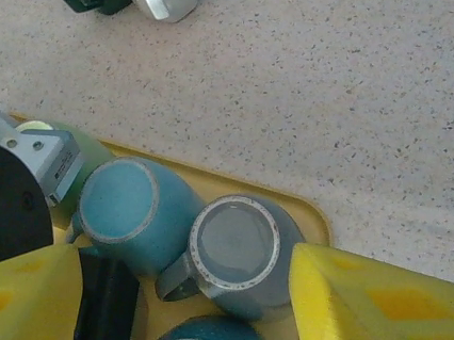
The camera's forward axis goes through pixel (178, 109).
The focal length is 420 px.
Find the displacement vector from the gripper fingertips to the grey-blue ceramic mug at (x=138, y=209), in centimeters, with components along the camera axes, x right, y up, z backward. -> (-2.7, -2.8, -16.9)
